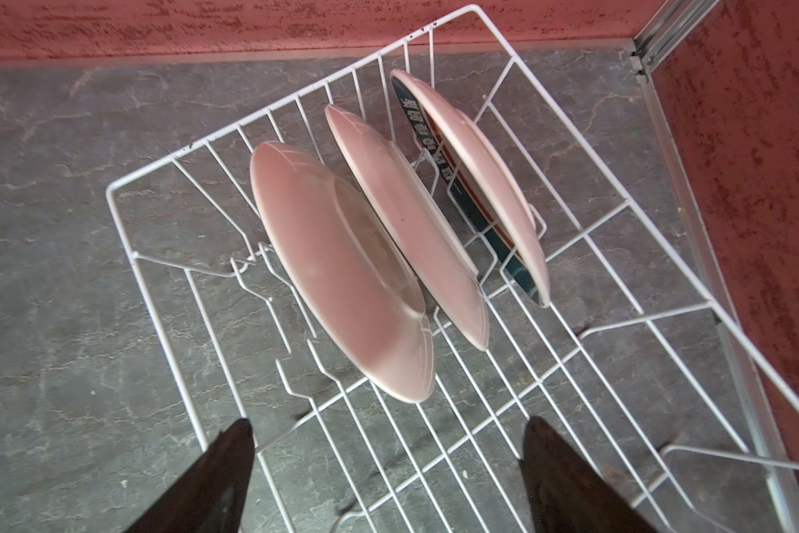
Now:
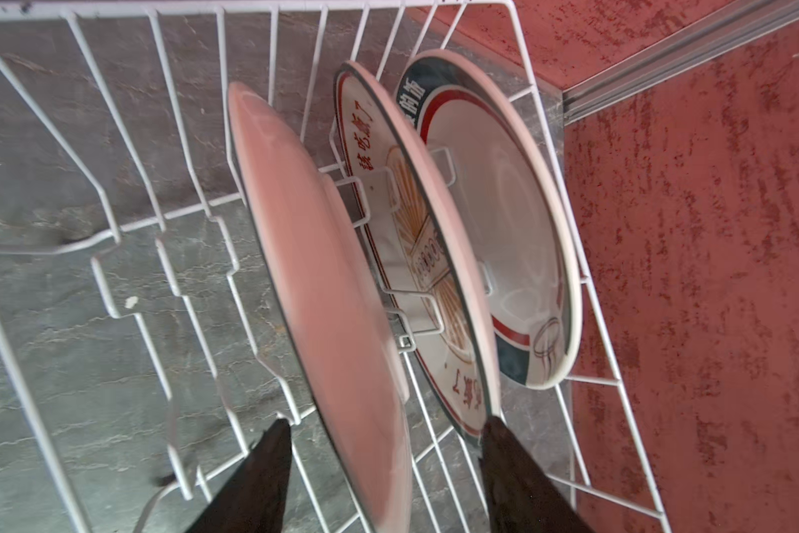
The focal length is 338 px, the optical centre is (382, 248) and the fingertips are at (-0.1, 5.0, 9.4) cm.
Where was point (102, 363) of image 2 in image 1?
[258, 339]
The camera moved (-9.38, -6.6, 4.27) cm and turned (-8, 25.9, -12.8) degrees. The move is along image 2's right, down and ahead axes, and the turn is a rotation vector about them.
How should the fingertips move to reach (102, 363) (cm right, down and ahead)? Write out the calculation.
Match in image 1: (258, 339)
Lens distortion: small
With the camera's turn undone = (258, 339) rotated by (8, -25.9, 12.8) degrees = (20, 253)
Disparity in y = 253 - 363 = -110 px
Pixels from centre = 253 - 248 = 5 px
Depth = (focal length · move down - pixels from centre · move ahead) / disparity = (338 · (-6.6) - 5 · 4.27) / (-110) = (-2230.8 - 21.35) / (-110) = -2252.15 / (-110) = 20.5 cm
Right of the camera ≈ -17.0 cm
Down from the camera ≈ 6.5 cm
From the fingertips = (right, down, depth) - fingertips = (-17.0, 6.5, 20.5) - (-0.1, 5.0, 9.4) = (-16.9, 1.5, 11.1) cm
Would the fingertips close on that exact spot? no
